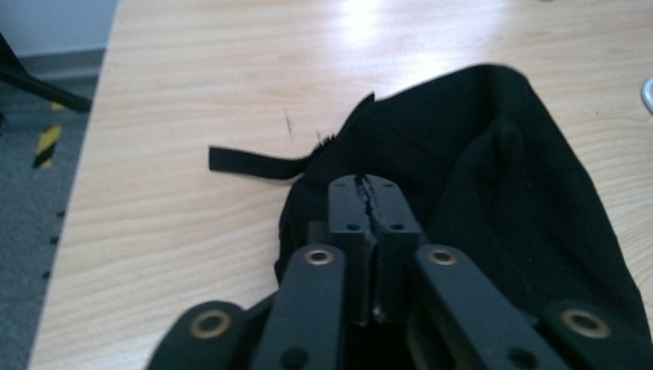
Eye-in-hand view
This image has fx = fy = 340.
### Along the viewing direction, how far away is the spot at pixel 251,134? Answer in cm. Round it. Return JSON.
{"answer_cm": 25}

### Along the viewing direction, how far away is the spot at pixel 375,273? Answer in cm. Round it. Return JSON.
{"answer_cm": 9}

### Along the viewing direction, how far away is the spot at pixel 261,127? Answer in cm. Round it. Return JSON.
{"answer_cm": 26}

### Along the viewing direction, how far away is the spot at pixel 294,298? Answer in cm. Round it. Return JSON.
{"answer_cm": 6}

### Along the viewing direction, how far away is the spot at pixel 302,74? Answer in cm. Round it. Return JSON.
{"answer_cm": 31}

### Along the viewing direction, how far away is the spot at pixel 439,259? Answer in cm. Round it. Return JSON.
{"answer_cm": 7}

